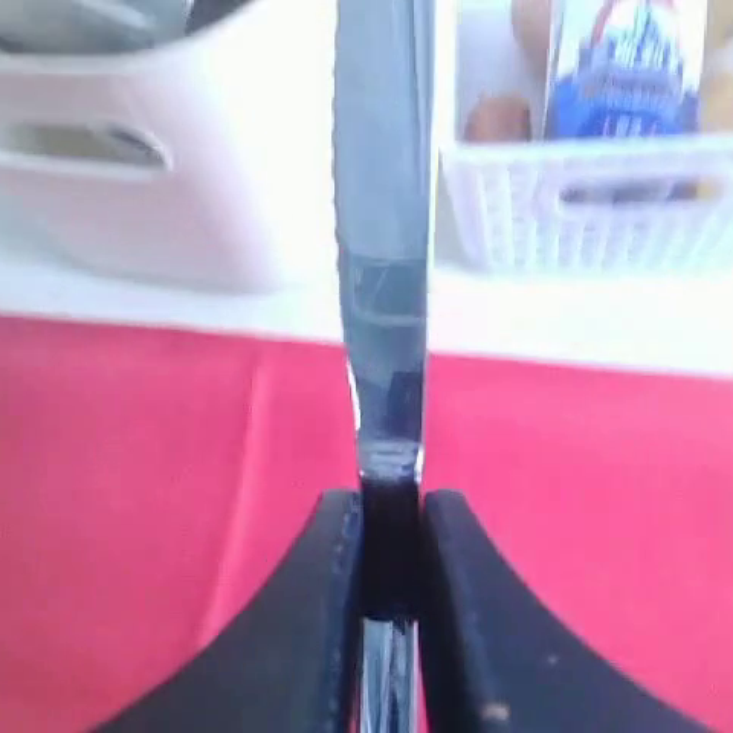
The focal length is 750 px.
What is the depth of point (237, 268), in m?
0.33
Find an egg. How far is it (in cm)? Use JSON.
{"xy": [500, 118], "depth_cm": 32.6}
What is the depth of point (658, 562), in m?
0.27
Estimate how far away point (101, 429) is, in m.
0.32
